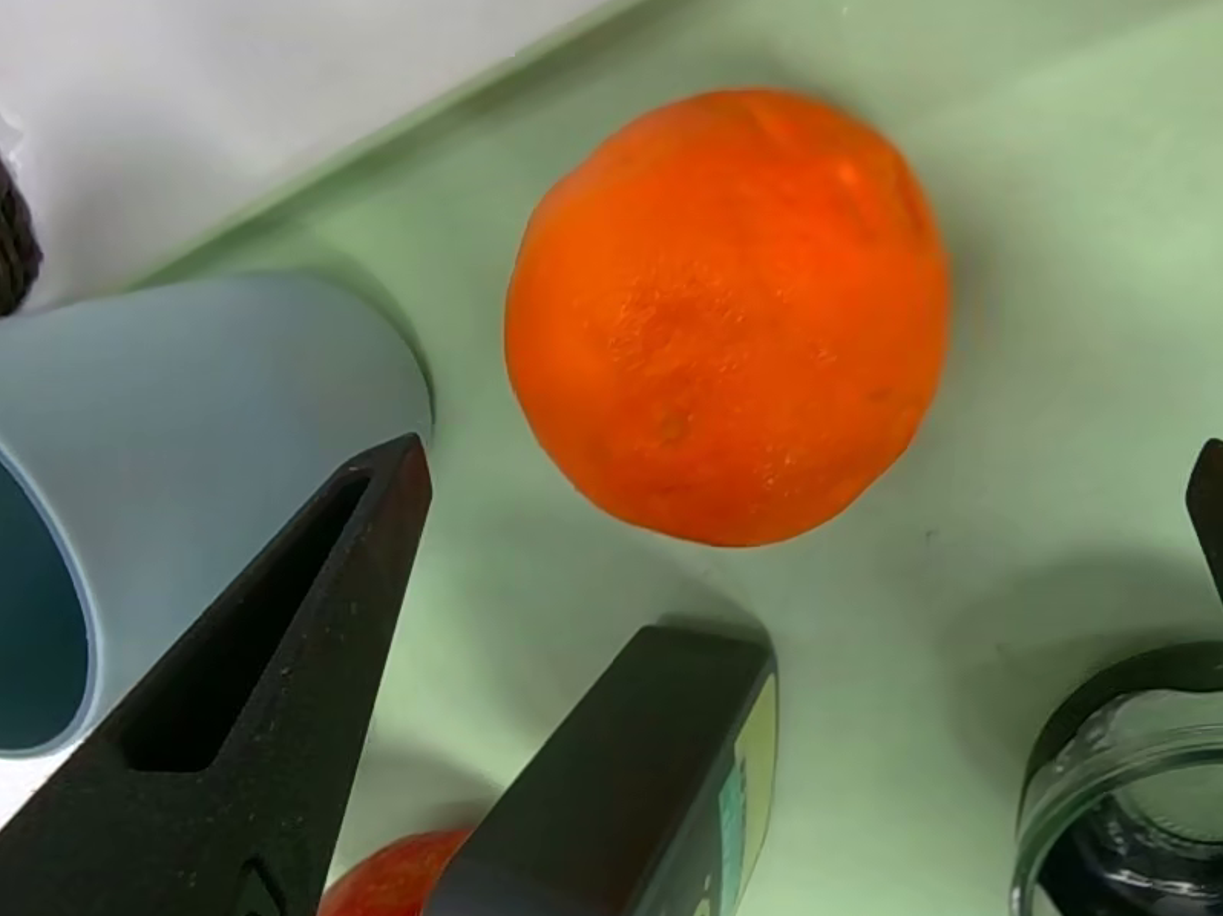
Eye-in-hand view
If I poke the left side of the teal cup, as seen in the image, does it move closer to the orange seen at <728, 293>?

Yes.

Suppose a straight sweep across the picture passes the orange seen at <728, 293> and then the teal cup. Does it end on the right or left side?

Left.

